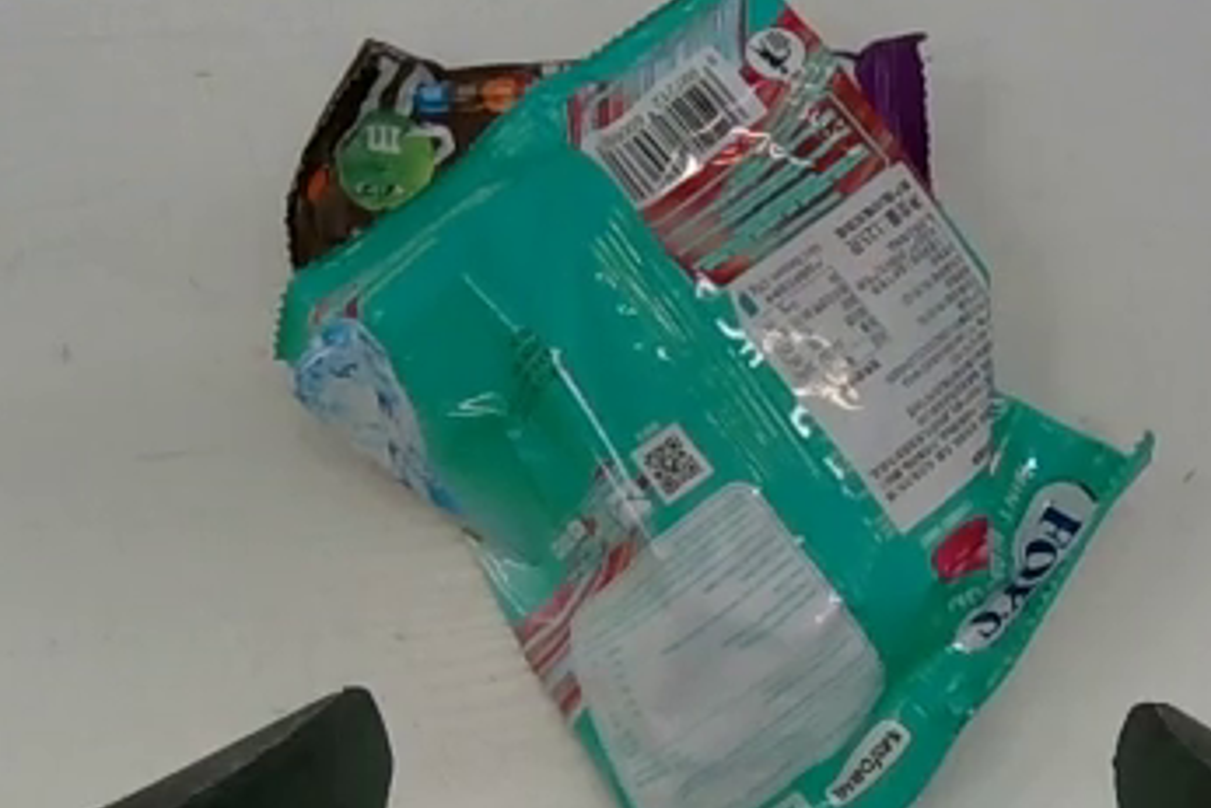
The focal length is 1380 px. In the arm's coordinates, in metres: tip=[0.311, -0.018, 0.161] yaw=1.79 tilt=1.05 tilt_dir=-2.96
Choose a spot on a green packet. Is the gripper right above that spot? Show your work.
Green packet: pixel (670, 337)
Going straight down, the gripper lands at: (734, 765)
Error right in the picture ≈ -0.014 m
Error up in the picture ≈ 0.081 m
Picture right, in the arm's axes = (cos(yaw), sin(yaw)) = (cos(1.79), sin(1.79)) = (-0.217, 0.976)
Picture up, in the arm's axes = (-sin(yaw), cos(yaw)) = (-0.976, -0.217)
Move = error right × picture right + error up × picture up = -0.014 × (-0.217, 0.976) + 0.081 × (-0.976, -0.217) = (-0.076, -0.031) m
Target = tip + move = (0.311, -0.018) + (-0.076, -0.031) = (0.235, -0.049) m
Length of the move = √((-0.076)² + (-0.031)²) = 0.082 m
Lined up (within 0.02 m)? 0.082 ≥ 0.02, so no
